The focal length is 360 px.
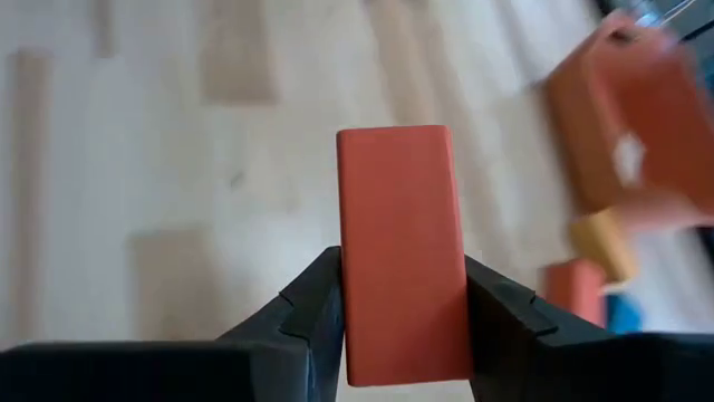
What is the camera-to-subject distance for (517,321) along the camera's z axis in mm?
63

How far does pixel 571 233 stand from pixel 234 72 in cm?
31.3

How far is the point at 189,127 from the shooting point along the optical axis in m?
0.207

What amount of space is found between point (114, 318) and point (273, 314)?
14.1 cm

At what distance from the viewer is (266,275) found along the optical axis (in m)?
0.200

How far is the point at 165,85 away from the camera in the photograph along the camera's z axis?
20.8 centimetres

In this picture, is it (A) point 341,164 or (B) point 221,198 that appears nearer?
(A) point 341,164

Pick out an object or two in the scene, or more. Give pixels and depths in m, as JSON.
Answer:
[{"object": "red oblong block", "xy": [401, 251], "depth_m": 0.084}]

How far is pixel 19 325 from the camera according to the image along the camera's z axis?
0.490 feet

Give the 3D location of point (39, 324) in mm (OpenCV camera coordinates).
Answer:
(-137, 52, 152)

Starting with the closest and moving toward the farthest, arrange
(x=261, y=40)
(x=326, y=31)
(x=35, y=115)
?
(x=35, y=115) < (x=261, y=40) < (x=326, y=31)

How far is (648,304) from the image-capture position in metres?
0.351

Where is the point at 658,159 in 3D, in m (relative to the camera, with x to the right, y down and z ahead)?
(0.335, -0.049, 0.402)

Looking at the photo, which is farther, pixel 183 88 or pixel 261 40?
pixel 261 40

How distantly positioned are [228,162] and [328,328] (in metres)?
0.161

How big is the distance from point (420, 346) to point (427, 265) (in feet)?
0.059

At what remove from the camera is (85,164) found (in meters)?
0.178

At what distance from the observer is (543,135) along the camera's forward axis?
362 mm
